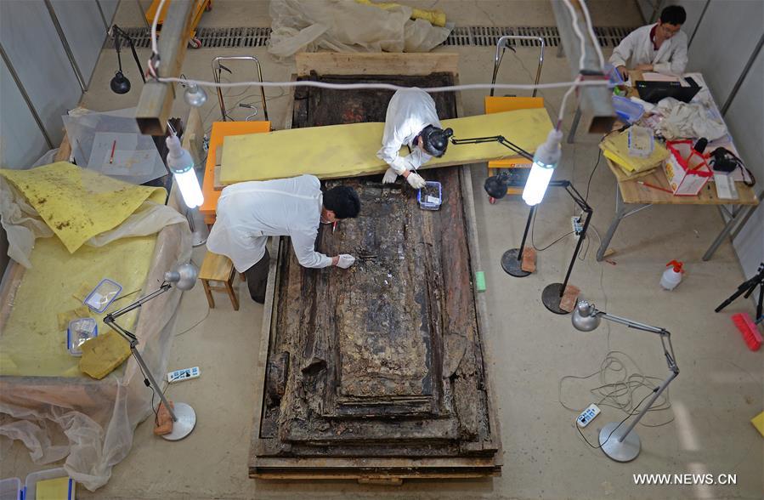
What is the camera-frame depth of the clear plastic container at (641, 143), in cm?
485.5
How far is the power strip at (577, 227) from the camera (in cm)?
535.2
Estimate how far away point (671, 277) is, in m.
4.930
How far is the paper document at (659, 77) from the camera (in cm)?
539.3
